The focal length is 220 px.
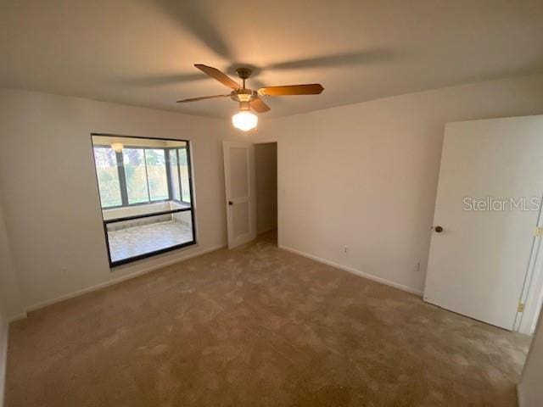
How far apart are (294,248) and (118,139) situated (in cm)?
408

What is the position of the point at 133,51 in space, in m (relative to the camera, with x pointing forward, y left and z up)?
(1.53, 0.95, 1.04)

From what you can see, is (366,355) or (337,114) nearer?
(366,355)

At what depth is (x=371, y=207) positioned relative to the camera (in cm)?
303

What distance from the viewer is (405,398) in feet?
5.13

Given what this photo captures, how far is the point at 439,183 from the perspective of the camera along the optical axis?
237 centimetres

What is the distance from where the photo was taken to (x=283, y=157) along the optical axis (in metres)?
3.89

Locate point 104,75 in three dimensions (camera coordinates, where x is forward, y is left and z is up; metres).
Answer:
(1.93, 1.45, 1.11)

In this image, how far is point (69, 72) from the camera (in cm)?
188

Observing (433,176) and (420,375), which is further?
(433,176)

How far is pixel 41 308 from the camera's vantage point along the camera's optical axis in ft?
8.39

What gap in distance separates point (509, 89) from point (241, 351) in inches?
134

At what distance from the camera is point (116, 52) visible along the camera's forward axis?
154 cm

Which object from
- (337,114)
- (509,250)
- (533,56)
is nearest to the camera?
(533,56)

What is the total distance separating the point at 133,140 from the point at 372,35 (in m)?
4.97

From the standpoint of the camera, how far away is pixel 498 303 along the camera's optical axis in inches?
87.3

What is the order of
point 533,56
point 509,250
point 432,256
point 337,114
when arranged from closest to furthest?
1. point 533,56
2. point 509,250
3. point 432,256
4. point 337,114

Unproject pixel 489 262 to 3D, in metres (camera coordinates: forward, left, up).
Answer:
(2.21, -2.16, -0.59)

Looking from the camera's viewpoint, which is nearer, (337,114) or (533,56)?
(533,56)

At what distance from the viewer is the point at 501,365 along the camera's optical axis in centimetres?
180

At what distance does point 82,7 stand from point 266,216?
4515 millimetres

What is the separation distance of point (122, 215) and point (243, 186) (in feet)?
9.82

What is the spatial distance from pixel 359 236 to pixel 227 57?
271 centimetres
